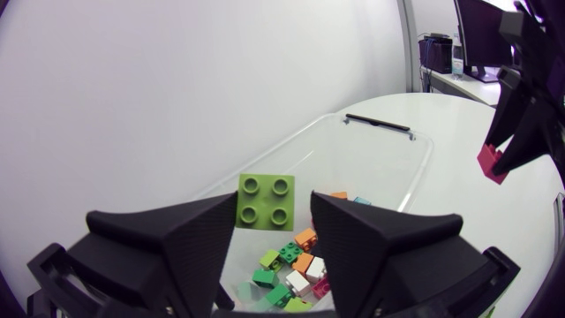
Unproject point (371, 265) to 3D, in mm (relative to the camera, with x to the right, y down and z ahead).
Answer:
(28, 35, 45)

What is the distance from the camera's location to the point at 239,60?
47.7cm

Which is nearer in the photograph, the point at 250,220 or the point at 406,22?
the point at 250,220

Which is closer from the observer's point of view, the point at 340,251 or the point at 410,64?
the point at 340,251

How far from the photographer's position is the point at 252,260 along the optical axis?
271mm

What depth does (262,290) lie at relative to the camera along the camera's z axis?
9.76 inches

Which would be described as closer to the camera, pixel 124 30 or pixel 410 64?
pixel 124 30

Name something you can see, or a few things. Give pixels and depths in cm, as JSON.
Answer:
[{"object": "lime-green duplo brick", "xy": [266, 202], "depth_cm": 9.9}]

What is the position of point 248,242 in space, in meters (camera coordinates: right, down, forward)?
(-0.037, 0.142, 0.262)

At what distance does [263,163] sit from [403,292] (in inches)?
9.45

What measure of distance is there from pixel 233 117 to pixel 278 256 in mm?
358

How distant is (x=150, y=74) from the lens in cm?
35.2

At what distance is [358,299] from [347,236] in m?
0.025

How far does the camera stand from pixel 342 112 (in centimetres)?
72.9

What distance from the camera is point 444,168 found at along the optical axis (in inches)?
13.59

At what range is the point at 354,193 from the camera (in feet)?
1.138

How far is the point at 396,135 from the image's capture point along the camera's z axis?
0.765 feet

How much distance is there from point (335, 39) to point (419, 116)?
0.422 metres
